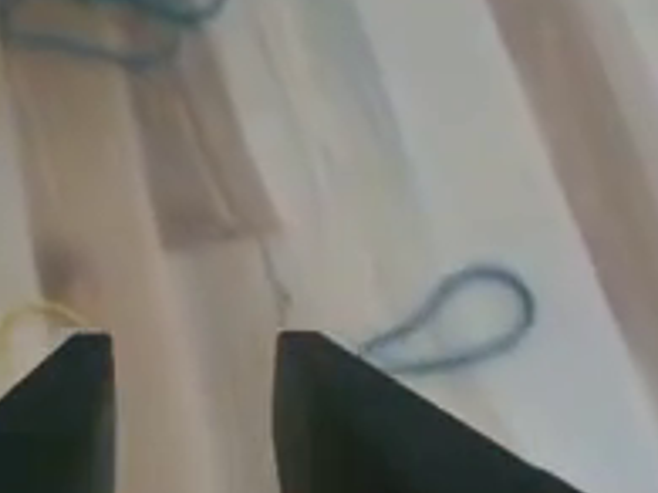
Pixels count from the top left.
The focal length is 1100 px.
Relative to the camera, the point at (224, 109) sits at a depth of 39 cm.
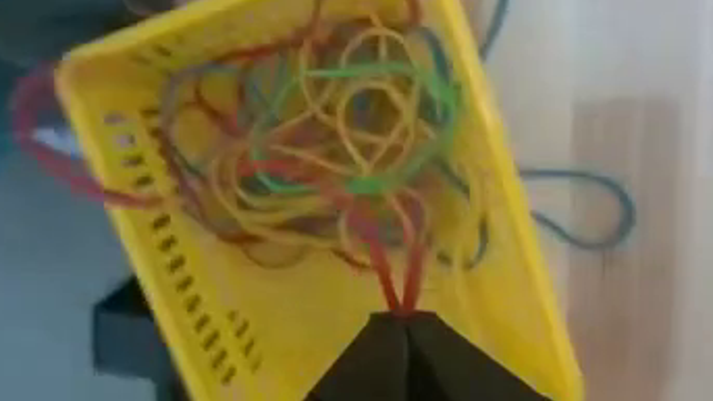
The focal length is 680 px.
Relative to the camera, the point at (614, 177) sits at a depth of 25 cm.
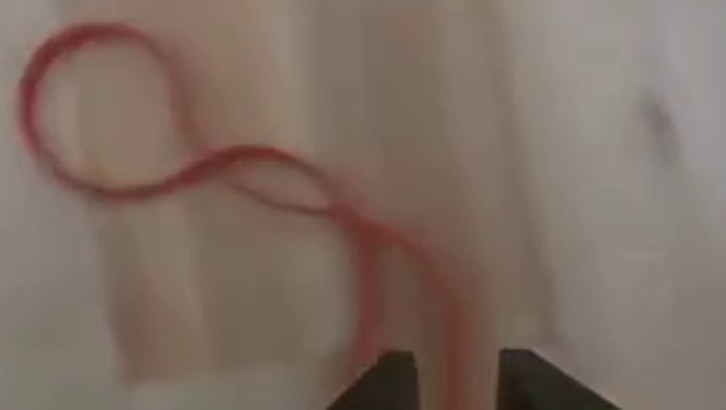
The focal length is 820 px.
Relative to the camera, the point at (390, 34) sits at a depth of 15 cm.
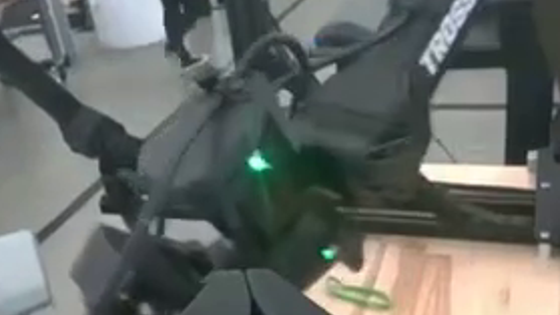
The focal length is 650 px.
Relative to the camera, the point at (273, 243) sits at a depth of 33 cm.
